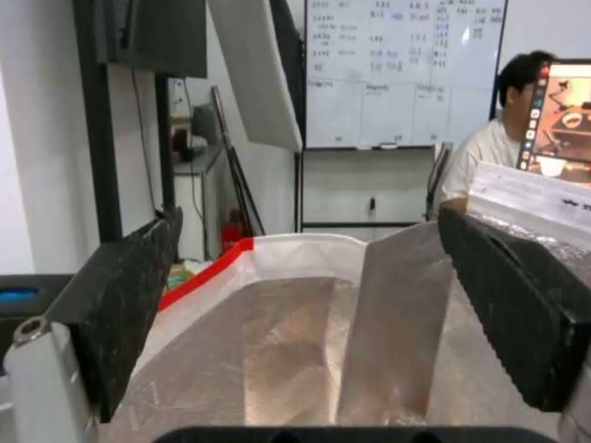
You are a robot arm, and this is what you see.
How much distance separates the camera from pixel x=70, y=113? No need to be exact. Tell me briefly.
Pixel x=70, y=113 lies at roughly 0.7 m from the camera.
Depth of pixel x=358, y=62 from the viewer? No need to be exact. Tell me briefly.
Along the camera's viewing axis, pixel x=358, y=62 is 2.6 m out.
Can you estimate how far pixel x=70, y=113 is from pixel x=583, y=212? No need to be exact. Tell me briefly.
Taking depth into account, pixel x=583, y=212 and pixel x=70, y=113 are 0.9 m apart.
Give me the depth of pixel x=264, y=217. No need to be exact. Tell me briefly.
Pixel x=264, y=217 lies at roughly 3.0 m from the camera.
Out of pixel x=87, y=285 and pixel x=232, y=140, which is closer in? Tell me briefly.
Between pixel x=232, y=140 and pixel x=87, y=285, the nearer to the camera turns out to be pixel x=87, y=285.
